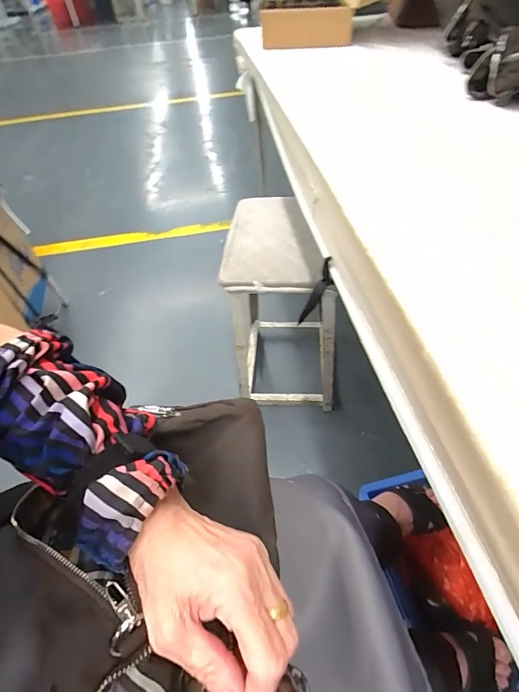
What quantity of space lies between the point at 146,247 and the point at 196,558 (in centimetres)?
169.3

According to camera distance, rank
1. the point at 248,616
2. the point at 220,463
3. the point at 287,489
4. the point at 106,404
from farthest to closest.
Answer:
the point at 287,489 → the point at 220,463 → the point at 106,404 → the point at 248,616

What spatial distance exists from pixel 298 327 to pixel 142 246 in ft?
3.080

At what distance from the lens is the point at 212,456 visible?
323 mm

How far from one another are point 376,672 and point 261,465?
165mm

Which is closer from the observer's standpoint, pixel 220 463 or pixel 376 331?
pixel 220 463

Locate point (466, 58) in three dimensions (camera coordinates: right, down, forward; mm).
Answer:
(484, -672, 817)

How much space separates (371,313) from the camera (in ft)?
1.335

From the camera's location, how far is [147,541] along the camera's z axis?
0.209 meters

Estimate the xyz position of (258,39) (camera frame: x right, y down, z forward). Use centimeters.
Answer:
(-0.3, -112.0, 129.7)

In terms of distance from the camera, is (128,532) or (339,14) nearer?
(128,532)

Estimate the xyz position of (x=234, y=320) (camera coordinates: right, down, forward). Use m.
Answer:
(-0.054, -0.056, 0.793)

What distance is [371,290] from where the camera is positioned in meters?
0.387

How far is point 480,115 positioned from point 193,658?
991 mm

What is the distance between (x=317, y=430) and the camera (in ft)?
3.360

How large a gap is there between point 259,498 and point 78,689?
151 mm

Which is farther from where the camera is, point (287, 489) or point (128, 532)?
point (287, 489)

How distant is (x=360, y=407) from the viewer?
3.381ft

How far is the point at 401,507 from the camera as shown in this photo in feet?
2.104

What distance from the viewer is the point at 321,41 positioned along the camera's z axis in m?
1.149

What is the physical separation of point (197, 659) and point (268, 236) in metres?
0.752

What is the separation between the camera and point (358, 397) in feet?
3.520

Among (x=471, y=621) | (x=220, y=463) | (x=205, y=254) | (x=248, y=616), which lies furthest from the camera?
(x=205, y=254)
